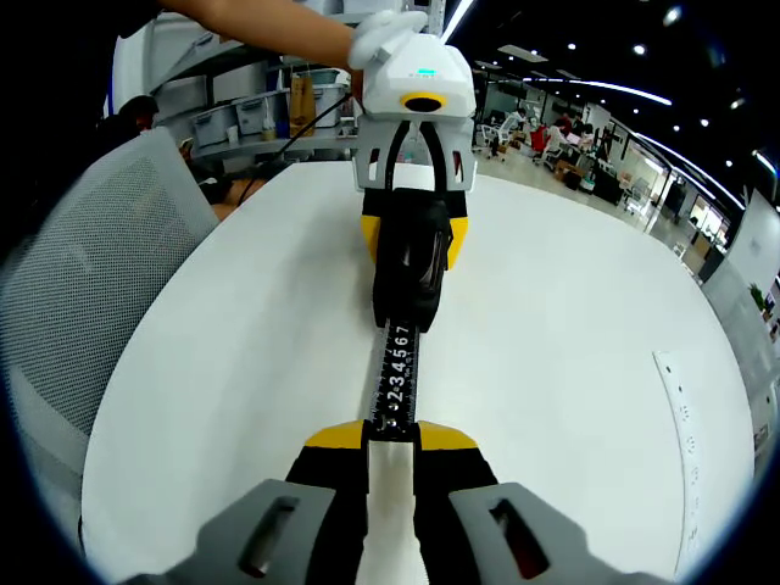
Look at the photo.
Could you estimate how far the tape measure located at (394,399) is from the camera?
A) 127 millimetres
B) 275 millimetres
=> A)
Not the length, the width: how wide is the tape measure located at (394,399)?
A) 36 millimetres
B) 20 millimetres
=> B)
